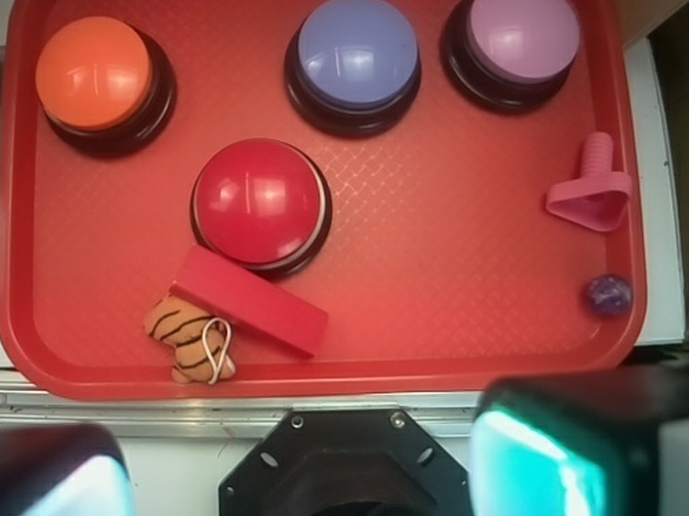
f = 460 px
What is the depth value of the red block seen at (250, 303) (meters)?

Estimated at 0.257 meters.

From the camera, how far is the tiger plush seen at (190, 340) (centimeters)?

Around 25.0 centimeters.

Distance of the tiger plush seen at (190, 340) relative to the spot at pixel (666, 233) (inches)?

About 12.7 inches apart.

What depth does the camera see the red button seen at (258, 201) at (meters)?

Its depth is about 0.257 meters.

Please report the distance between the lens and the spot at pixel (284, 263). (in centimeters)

Somewhere near 27.1 centimeters.

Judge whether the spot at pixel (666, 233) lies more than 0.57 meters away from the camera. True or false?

False.

